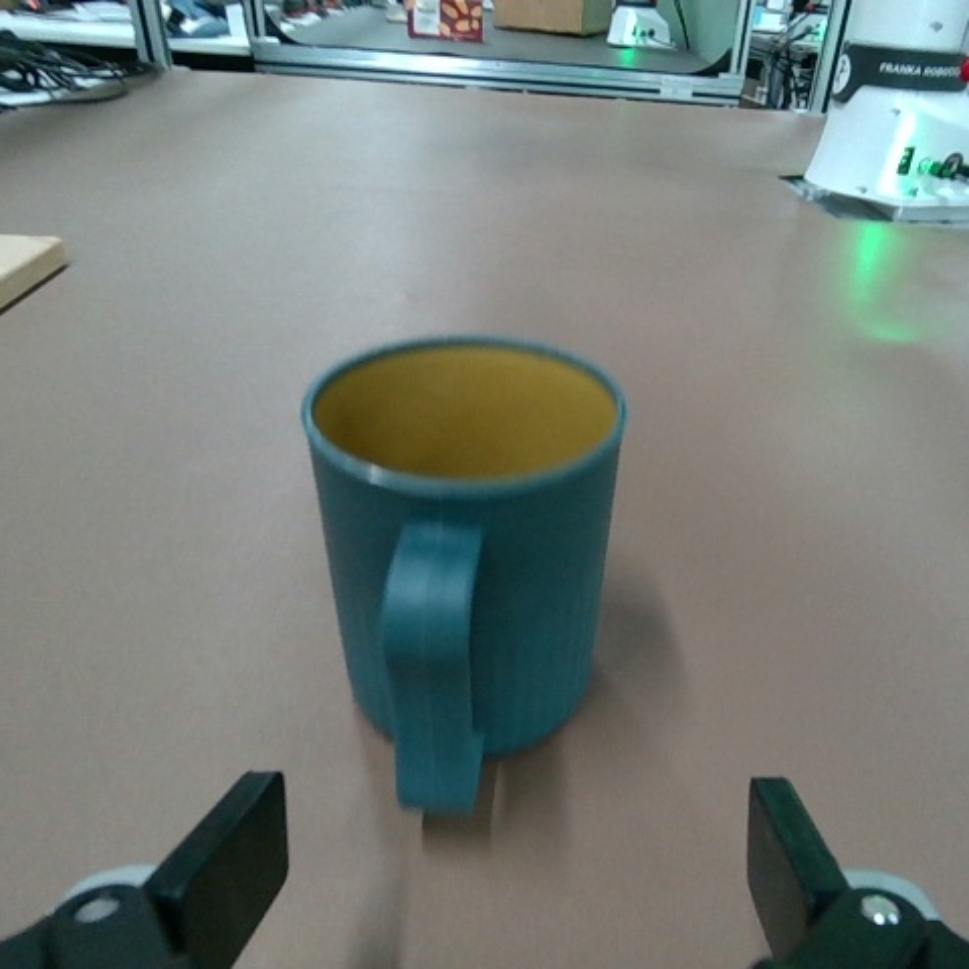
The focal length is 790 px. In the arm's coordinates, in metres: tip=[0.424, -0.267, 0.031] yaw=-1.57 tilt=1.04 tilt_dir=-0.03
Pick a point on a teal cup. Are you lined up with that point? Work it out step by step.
Teal cup: pixel (463, 449)
Going straight down, the gripper lands at: (518, 895)
Error right in the picture ≈ -0.023 m
Error up in the picture ≈ 0.110 m
Picture right, in the arm's axes = (cos(yaw), sin(yaw)) = (cos(-1.57), sin(-1.57)) = (0.001, -1.000)
Picture up, in the arm's axes = (-sin(yaw), cos(yaw)) = (1.000, 0.001)
Move = error right × picture right + error up × picture up = -0.023 × (0.001, -1.000) + 0.110 × (1.000, 0.001) = (0.110, 0.023) m
Goal = tip + move = (0.424, -0.267) + (0.110, 0.023) = (0.534, -0.244) m
Length of the move = √(0.110² + 0.023²) = 0.112 m
Lined up (within 0.02 m)? 0.112 ≥ 0.02, so no
